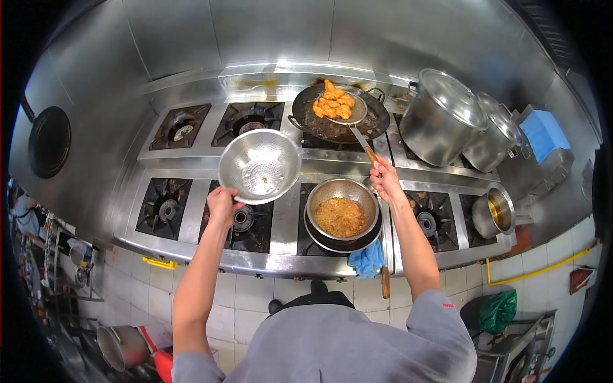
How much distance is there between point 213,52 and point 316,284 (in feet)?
5.31

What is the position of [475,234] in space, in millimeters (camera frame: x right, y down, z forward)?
(874, 216, 732)

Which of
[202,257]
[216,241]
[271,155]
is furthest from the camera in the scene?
[271,155]

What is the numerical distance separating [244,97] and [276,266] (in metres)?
0.82

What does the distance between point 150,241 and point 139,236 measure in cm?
8.1

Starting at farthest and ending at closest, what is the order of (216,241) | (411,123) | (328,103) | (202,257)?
(411,123) → (328,103) → (216,241) → (202,257)

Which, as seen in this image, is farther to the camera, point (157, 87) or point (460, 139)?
point (157, 87)

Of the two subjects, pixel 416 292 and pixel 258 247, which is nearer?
pixel 416 292

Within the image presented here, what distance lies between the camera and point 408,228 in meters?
0.43

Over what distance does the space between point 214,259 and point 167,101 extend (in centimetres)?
106.8

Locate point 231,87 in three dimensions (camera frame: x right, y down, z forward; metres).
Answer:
(-0.394, -0.536, 0.842)

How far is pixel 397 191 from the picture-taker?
1.530 ft

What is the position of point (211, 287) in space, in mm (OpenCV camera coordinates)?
(-202, 196, 335)

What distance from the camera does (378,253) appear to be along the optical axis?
2.258 ft

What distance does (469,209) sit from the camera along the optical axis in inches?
31.46

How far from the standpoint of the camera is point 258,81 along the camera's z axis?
0.82 meters

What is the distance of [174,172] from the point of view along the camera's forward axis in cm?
80.0

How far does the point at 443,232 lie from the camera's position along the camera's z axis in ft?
2.50

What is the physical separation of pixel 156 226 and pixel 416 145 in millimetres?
1220

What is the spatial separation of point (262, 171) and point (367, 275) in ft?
1.71

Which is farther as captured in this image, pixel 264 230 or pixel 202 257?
pixel 264 230

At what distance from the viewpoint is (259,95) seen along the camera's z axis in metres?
0.90

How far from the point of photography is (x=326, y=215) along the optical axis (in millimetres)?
695
